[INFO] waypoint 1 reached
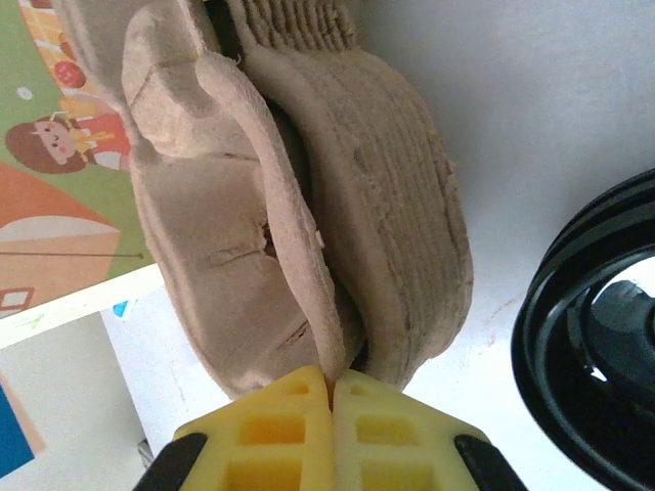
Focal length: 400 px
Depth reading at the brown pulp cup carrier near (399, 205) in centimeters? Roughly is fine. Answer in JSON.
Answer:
{"result_cm": 9}
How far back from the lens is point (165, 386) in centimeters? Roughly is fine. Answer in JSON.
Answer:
{"result_cm": 47}
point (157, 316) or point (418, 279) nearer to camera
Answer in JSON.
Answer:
{"result": "point (418, 279)"}
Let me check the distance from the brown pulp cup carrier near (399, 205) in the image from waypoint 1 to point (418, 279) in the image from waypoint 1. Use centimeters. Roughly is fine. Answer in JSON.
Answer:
{"result_cm": 2}
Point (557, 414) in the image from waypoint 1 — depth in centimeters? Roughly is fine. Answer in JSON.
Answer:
{"result_cm": 11}
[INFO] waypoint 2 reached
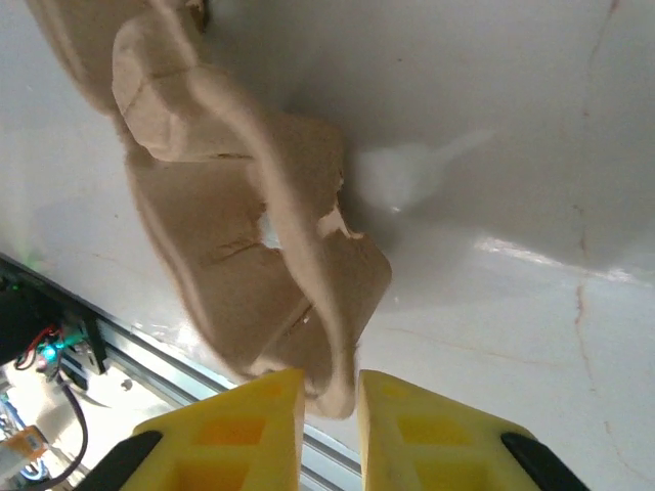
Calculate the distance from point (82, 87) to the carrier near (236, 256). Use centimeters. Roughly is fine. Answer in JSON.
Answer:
{"result_cm": 8}
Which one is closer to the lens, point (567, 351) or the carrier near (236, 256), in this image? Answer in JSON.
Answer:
{"result": "point (567, 351)"}
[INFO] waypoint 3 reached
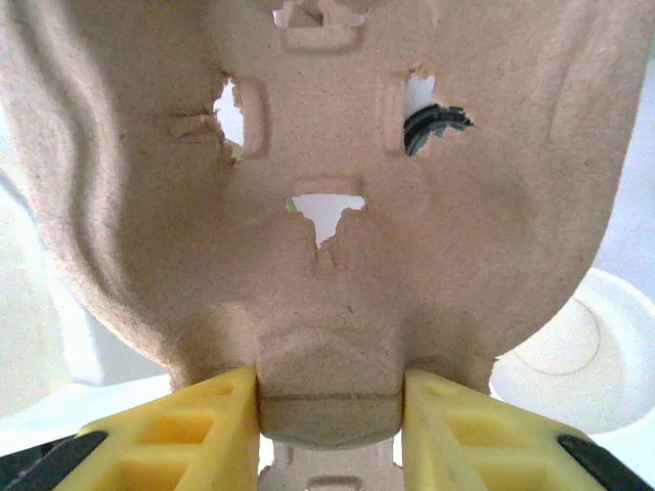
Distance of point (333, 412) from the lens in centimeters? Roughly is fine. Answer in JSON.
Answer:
{"result_cm": 9}
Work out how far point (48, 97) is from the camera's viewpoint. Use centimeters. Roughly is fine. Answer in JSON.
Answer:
{"result_cm": 7}
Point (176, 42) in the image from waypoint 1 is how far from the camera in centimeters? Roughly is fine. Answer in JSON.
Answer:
{"result_cm": 10}
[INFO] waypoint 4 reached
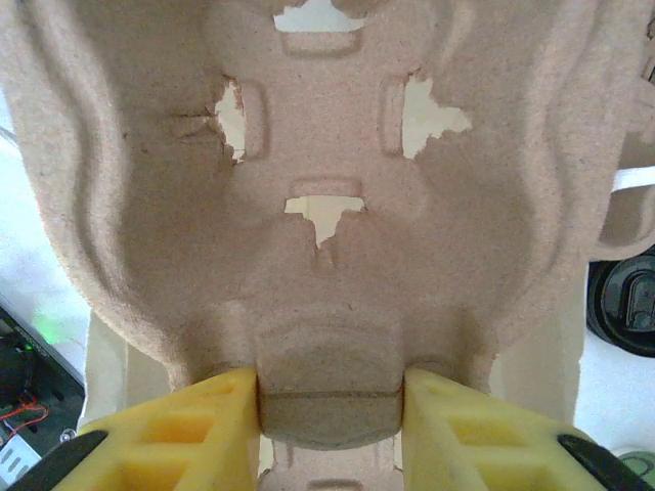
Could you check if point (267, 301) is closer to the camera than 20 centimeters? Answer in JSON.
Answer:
{"result": true}
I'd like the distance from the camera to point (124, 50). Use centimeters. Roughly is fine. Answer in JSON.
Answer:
{"result_cm": 7}
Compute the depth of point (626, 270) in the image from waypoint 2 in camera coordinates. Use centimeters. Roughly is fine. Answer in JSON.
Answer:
{"result_cm": 10}
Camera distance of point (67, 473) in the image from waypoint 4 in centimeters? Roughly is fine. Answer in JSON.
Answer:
{"result_cm": 5}
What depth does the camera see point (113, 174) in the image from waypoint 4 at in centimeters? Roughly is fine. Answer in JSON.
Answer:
{"result_cm": 7}
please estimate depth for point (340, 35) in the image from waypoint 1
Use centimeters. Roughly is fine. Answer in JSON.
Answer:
{"result_cm": 11}
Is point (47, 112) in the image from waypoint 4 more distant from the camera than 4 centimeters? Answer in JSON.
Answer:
{"result": true}
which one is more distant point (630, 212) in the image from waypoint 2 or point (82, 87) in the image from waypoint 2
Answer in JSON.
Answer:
{"result": "point (82, 87) in the image from waypoint 2"}
